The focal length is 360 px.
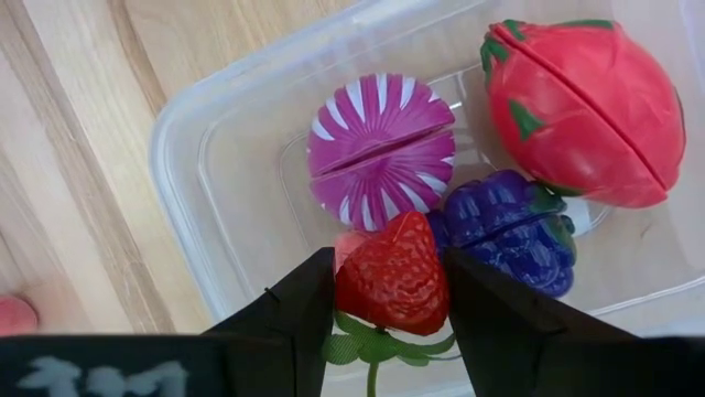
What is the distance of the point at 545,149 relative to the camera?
106 millimetres

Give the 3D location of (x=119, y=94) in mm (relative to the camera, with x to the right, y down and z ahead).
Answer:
(-111, -50, 166)

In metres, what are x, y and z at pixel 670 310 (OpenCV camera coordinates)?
(0.136, 0.048, 0.151)

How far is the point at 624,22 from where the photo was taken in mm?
135

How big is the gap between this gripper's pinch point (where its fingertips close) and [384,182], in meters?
0.03

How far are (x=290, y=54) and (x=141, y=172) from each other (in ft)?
0.30

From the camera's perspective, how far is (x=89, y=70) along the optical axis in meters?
0.17

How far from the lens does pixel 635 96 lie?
0.09 metres

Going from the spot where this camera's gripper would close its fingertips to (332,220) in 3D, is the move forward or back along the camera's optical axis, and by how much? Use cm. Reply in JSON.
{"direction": "forward", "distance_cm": 5.4}

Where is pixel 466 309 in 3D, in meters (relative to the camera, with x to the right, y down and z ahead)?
(0.027, 0.026, 0.085)

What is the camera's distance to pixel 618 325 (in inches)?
6.09

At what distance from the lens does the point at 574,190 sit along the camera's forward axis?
4.30 inches

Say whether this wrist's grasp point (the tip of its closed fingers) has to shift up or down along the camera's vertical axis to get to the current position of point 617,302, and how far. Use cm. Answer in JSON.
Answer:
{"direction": "down", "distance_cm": 2.6}

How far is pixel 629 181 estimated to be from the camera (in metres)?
0.10

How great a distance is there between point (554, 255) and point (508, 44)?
67 mm

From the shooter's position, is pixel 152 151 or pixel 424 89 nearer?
pixel 424 89

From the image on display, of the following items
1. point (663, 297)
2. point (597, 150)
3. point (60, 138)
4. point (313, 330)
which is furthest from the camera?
point (60, 138)

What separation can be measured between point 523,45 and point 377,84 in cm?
4.6

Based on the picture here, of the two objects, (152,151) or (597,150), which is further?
(152,151)

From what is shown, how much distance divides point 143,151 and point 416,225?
14.2cm

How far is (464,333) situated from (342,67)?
0.375 feet

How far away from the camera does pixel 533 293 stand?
0.234 ft

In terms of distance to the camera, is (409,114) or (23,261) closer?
(409,114)

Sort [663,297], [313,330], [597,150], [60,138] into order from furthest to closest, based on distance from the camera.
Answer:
[60,138], [663,297], [597,150], [313,330]

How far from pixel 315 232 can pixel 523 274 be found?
91mm

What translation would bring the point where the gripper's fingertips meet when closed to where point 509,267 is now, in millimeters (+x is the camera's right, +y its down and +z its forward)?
(38, 3, 0)

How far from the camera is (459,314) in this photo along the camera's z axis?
0.09m
